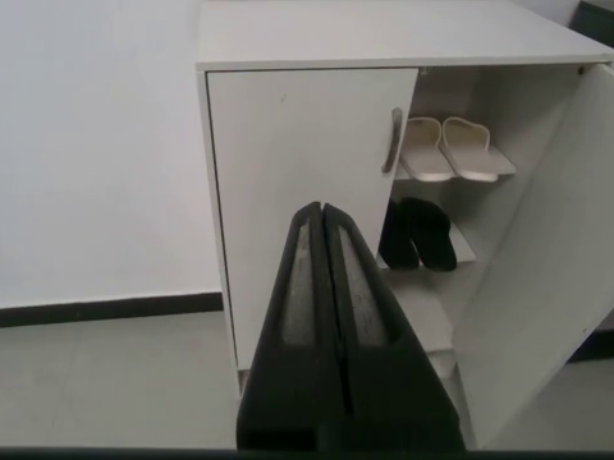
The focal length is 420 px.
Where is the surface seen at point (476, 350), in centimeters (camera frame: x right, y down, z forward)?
(36.5, 26.2, 92.2)

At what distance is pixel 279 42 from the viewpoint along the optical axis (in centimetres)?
50.9

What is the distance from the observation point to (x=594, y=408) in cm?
110.8

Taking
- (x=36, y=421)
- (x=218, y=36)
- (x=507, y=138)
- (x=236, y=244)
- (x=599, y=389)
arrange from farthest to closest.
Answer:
1. (x=599, y=389)
2. (x=36, y=421)
3. (x=507, y=138)
4. (x=236, y=244)
5. (x=218, y=36)

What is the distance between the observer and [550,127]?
2.161 ft

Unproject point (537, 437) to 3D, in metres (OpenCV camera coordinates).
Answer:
(0.562, 0.507, 1.039)

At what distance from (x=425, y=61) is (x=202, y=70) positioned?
0.257 metres

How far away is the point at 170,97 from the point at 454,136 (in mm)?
522

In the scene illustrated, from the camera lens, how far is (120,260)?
1.012 meters

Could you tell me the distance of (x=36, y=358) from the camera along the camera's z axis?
1.040 meters

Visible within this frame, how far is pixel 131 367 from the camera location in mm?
1042

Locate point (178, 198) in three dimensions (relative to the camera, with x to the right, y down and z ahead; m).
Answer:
(-0.287, -0.070, 0.921)

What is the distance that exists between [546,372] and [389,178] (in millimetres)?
427

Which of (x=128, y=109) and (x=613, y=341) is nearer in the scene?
(x=128, y=109)

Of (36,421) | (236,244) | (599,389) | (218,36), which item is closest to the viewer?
(218,36)

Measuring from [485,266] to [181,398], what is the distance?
2.485 ft

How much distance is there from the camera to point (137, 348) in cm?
107.8

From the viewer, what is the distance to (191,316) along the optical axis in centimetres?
115.4

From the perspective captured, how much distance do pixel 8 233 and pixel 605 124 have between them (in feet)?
3.681

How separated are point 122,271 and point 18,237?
9.42 inches

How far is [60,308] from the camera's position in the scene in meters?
1.074

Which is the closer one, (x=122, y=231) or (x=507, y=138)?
(x=507, y=138)

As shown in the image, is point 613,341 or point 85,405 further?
point 613,341
